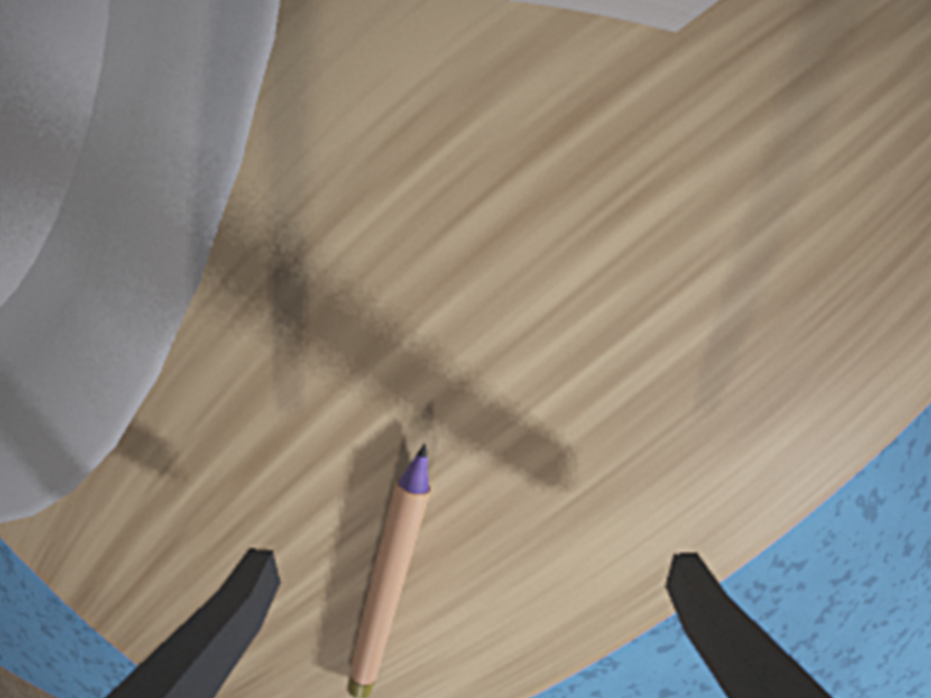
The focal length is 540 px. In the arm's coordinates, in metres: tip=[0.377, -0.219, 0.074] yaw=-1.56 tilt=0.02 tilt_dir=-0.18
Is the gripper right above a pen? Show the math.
Pen: at (389, 573)
Spot straight below the gripper: (473, 528)
Error right in the image ≈ -0.022 m
Error up in the image ≈ -0.009 m
Image right, in the arm's axes = (cos(yaw), sin(yaw)) = (cos(-1.56), sin(-1.56)) = (0.011, -1.000)
Image up, in the arm's axes = (-sin(yaw), cos(yaw)) = (1.000, 0.011)
Move = error right × image right + error up × image up = -0.022 × (0.011, -1.000) + (-0.009) × (1.000, 0.011) = (-0.009, 0.022) m
Goal = tip + move = (0.377, -0.219) + (-0.009, 0.022) = (0.368, -0.197) m
Length of the move = √((-0.009)² + 0.022²) = 0.024 m
Lined up (within 0.02 m)? 0.024 ≥ 0.02, so no
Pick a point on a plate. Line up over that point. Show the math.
Plate: at (19, 158)
Spot straight below the gripper: (473, 528)
Error right in the image ≈ -0.121 m
Error up in the image ≈ 0.104 m
Image right, in the arm's axes = (cos(yaw), sin(yaw)) = (cos(-1.56), sin(-1.56)) = (0.011, -1.000)
Image up, in the arm's axes = (-sin(yaw), cos(yaw)) = (1.000, 0.011)
Move = error right × image right + error up × image up = -0.121 × (0.011, -1.000) + 0.104 × (1.000, 0.011) = (0.103, 0.122) m
Goal = tip + move = (0.377, -0.219) + (0.103, 0.122) = (0.480, -0.097) m
Length of the move = √(0.103² + 0.122²) = 0.160 m
Lined up to begin with (within 0.02 m)? 0.160 ≥ 0.02, so no
